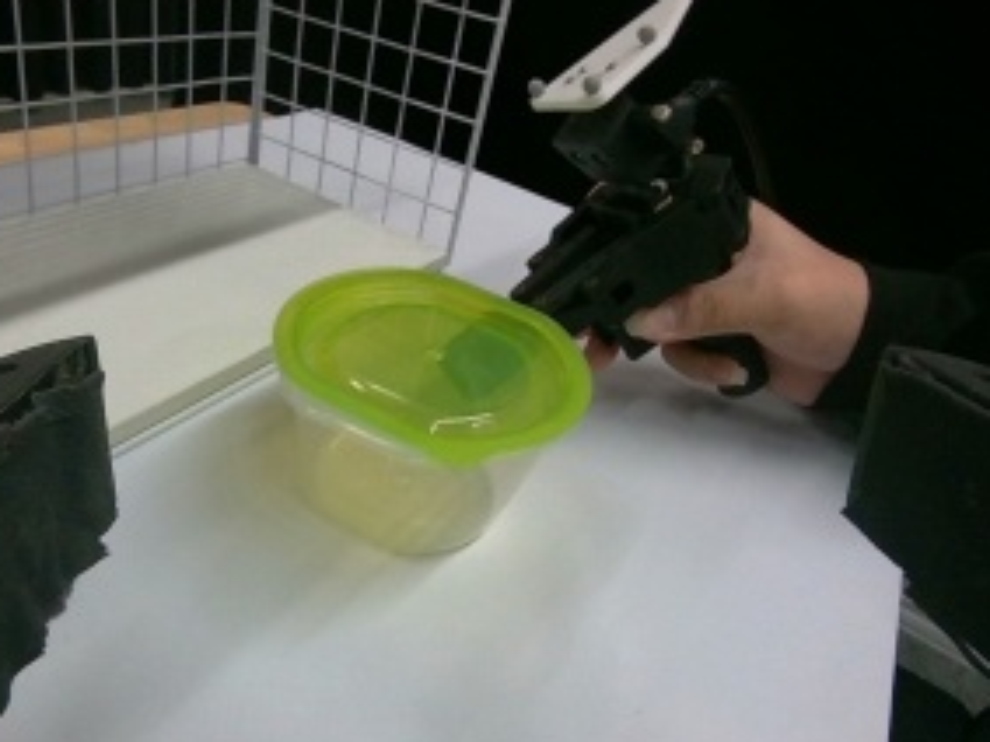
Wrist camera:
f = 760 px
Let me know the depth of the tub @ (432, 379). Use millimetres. Around 283 mm.
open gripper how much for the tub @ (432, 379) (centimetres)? Around 9.8 cm.
